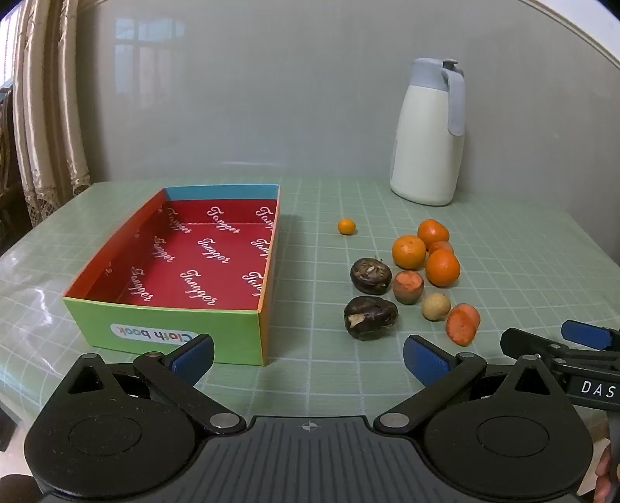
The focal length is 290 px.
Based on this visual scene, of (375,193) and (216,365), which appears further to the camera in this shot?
(375,193)

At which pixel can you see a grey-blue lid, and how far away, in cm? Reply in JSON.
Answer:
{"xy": [427, 73], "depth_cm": 37.0}

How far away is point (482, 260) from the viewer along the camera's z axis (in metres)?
0.35

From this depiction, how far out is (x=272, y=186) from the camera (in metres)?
0.36

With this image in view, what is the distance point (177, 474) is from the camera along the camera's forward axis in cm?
4.1

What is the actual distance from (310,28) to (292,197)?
0.36 metres

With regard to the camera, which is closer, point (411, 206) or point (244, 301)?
point (244, 301)

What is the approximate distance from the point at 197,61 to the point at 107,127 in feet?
1.00

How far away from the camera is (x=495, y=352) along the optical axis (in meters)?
0.22

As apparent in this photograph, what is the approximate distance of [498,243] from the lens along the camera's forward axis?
1.281ft

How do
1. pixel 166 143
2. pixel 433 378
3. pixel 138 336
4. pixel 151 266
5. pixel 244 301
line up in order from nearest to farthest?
pixel 433 378
pixel 138 336
pixel 244 301
pixel 151 266
pixel 166 143

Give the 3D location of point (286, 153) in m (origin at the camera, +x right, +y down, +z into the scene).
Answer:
(-0.052, -0.245, 0.582)

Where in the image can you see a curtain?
(42, 116)

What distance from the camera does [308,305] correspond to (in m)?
0.27

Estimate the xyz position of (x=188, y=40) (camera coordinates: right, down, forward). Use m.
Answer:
(-0.264, -0.493, 0.438)

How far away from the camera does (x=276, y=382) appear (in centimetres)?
19.9

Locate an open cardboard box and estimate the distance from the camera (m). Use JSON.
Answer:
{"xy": [170, 332], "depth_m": 0.180}

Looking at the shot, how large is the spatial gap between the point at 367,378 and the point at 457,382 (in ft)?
0.45

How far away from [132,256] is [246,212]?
0.16 metres

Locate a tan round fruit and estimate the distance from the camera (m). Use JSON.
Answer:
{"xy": [435, 307], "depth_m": 0.244}

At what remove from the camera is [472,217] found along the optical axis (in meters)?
0.46
